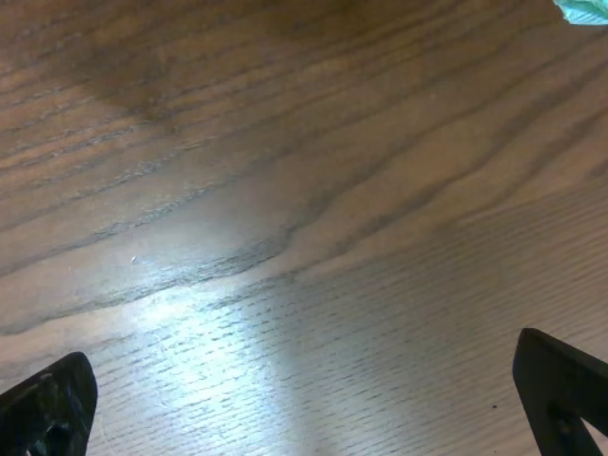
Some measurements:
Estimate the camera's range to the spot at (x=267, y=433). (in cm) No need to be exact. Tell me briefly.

Somewhere near 21 centimetres.

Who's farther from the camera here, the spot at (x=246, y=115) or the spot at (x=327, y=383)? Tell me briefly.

the spot at (x=327, y=383)

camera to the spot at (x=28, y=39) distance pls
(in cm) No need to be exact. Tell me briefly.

Approximately 14 centimetres.

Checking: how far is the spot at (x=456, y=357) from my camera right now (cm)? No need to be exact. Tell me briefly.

Roughly 22 centimetres.

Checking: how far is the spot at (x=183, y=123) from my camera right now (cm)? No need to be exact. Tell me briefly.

It's roughly 16 centimetres from the lens.

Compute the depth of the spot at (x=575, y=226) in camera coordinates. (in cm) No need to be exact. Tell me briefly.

Approximately 21 centimetres.

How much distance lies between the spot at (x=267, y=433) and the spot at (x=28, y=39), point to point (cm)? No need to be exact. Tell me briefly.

The distance is about 20 centimetres.

